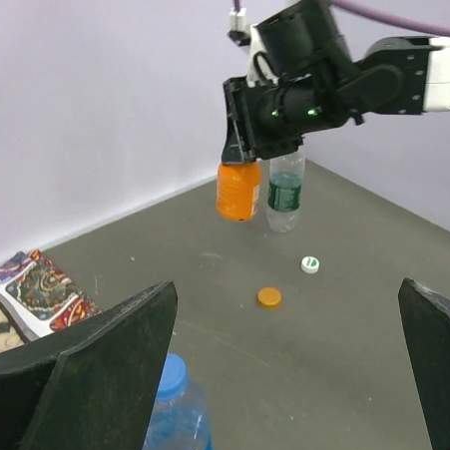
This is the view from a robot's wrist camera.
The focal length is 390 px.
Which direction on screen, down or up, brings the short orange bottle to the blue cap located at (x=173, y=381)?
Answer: down
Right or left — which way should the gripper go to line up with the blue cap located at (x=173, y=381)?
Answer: left
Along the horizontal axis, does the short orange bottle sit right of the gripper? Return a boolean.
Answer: false
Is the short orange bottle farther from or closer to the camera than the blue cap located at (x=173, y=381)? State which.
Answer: farther
